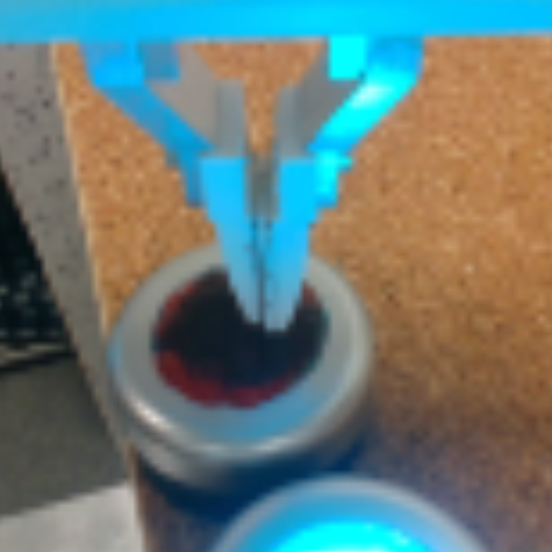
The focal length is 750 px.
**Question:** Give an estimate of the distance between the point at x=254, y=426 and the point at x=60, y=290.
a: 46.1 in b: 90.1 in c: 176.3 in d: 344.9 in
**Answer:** a

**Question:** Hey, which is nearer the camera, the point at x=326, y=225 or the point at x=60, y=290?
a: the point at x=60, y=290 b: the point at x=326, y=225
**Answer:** b

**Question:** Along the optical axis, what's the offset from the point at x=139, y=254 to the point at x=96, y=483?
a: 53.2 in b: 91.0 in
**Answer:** a

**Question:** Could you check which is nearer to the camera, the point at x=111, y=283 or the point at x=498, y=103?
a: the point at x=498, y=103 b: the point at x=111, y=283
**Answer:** b

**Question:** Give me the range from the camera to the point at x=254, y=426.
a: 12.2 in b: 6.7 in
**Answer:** b

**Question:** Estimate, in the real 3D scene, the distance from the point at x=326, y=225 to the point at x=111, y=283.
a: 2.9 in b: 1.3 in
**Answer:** a

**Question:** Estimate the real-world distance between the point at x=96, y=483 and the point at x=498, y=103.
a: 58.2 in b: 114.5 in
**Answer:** a

